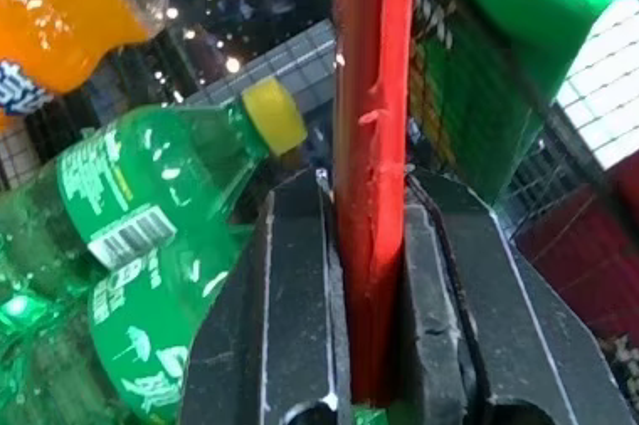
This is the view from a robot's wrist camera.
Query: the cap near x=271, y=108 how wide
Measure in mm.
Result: Approx. 17mm.
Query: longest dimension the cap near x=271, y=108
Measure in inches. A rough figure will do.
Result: Approx. 1in.
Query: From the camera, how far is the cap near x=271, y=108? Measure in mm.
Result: Approx. 259mm.
